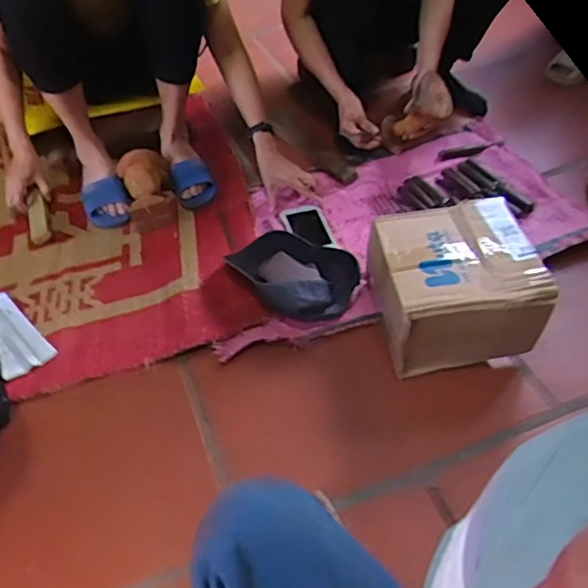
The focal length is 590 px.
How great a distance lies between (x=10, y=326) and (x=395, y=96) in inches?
42.48

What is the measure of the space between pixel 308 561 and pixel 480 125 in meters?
1.161

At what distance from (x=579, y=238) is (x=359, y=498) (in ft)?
2.073

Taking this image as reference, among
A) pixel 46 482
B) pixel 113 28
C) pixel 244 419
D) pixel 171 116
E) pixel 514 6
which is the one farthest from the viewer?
pixel 514 6

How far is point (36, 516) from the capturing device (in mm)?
812

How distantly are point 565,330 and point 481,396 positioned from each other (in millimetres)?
203

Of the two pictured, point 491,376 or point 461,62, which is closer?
point 491,376

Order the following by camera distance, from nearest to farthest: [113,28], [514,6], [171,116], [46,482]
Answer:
[46,482], [113,28], [171,116], [514,6]

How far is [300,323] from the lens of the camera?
101.3cm

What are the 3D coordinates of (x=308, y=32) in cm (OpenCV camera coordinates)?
(2.9, -52.9, 120.0)

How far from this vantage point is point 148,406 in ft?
2.995

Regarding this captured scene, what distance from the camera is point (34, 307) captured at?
1.087 m

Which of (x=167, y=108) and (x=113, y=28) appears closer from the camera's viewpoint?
(x=113, y=28)

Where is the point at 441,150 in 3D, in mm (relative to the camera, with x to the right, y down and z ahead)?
(329, -321, 1330)

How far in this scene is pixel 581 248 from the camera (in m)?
1.079

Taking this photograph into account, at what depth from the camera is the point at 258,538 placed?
428 millimetres

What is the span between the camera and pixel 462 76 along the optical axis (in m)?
1.545

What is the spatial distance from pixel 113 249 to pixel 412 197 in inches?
24.44

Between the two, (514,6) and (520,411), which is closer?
(520,411)

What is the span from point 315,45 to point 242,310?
59.2cm

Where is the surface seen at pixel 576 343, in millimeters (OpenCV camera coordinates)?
(471, 83, 989)

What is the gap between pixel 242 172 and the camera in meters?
1.334

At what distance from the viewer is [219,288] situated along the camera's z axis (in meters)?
1.058
